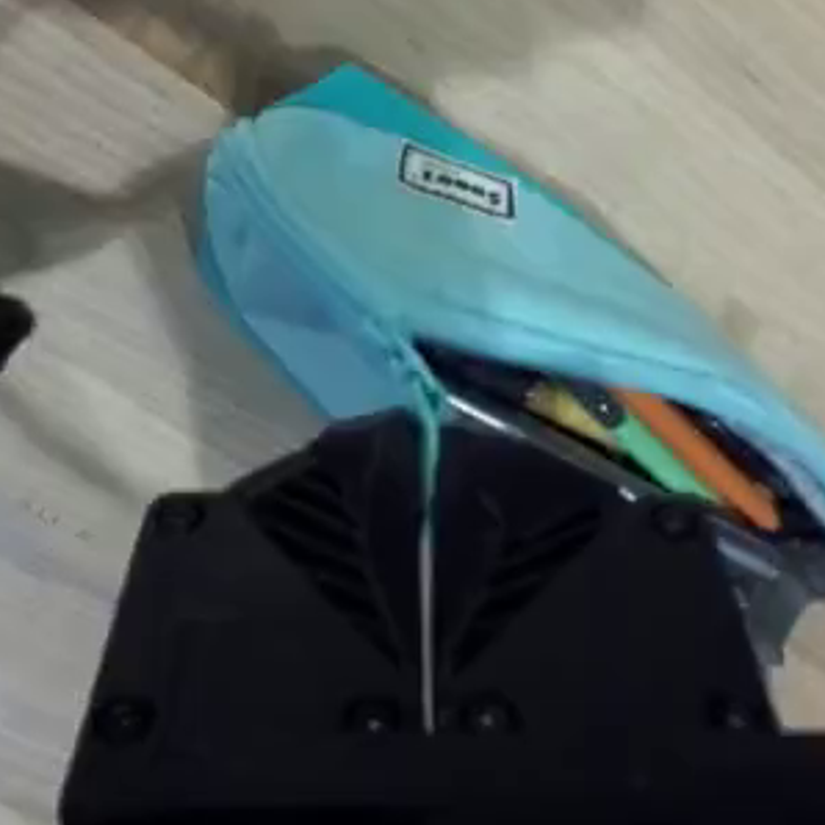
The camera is 31 centimetres above the tabletop.
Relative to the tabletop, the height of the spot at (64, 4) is 0 centimetres.
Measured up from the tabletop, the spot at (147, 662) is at 21 centimetres.
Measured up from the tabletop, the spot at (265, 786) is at 23 centimetres.
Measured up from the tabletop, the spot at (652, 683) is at 22 centimetres.
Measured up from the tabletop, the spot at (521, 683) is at 22 centimetres.
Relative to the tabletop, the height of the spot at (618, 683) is 22 centimetres.
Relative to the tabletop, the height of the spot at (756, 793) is 24 centimetres.
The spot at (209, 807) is 23 centimetres above the tabletop.
